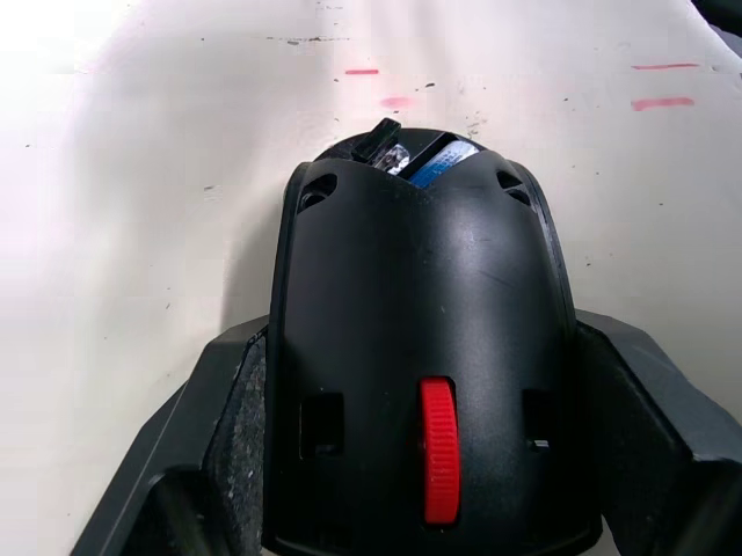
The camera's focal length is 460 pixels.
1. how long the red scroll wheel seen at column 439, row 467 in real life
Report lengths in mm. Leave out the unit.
22
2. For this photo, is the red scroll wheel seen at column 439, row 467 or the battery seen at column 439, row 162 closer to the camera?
red scroll wheel
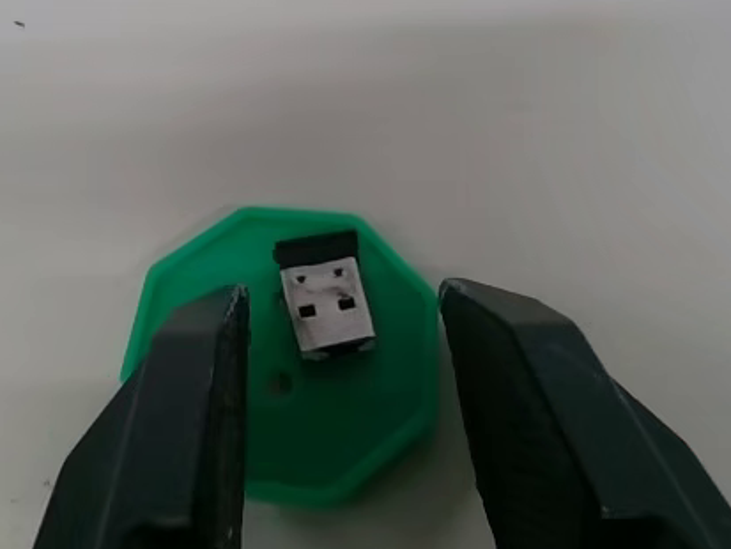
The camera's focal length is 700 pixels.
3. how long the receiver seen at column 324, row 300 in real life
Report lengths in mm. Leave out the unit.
20
